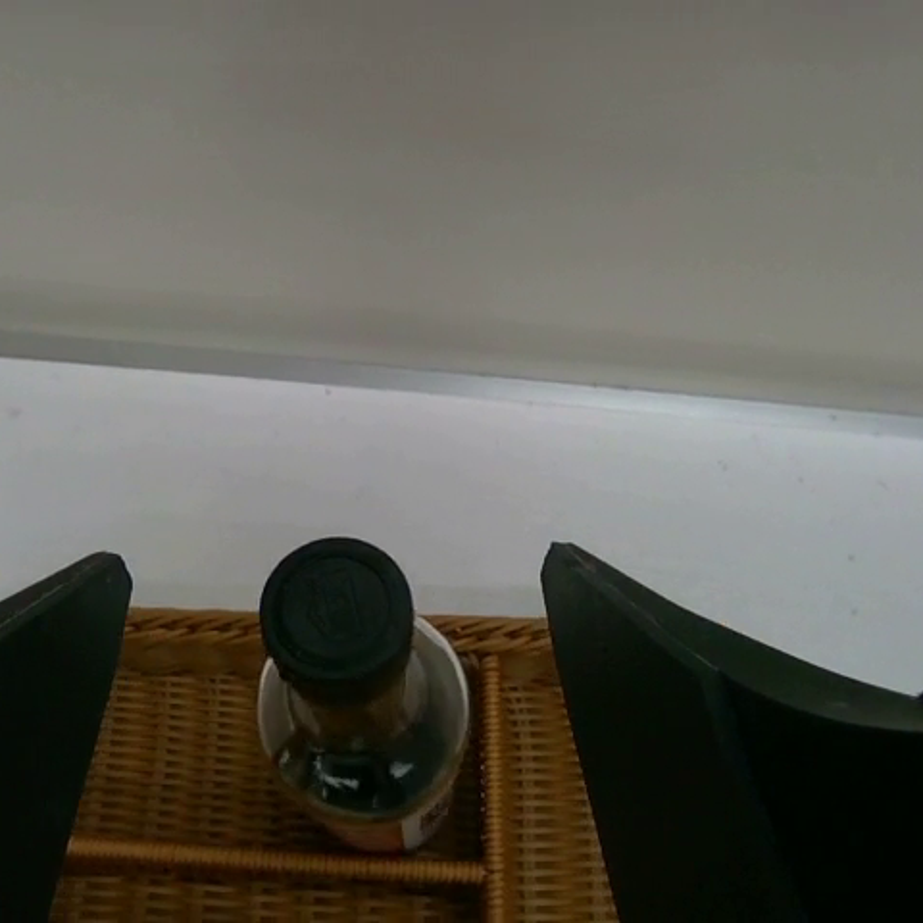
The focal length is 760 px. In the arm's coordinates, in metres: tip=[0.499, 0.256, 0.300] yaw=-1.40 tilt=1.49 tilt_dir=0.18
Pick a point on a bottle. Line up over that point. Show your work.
Bottle: at (362, 693)
Going straight down, the gripper lands at: (338, 583)
Offset right in the picture ~ 0.003 m
Offset up in the picture ~ -0.018 m
Picture right, in the arm's axes = (cos(yaw), sin(yaw)) = (cos(-1.40), sin(-1.40)) = (0.170, -0.985)
Picture up, in the arm's axes = (-sin(yaw), cos(yaw)) = (0.985, 0.170)
Move = offset right * picture right + offset up * picture up = 0.003 * (0.170, -0.985) + (-0.018) * (0.985, 0.170) = (-0.017, -0.006) m
Goal = tip + move = (0.499, 0.256) + (-0.017, -0.006) = (0.482, 0.250) m
Distance to move = sqrt((-0.017)**2 + (-0.006)**2) = 0.018 m
Lined up to begin with (within 0.02 m)? 0.018 < 0.02, so yes
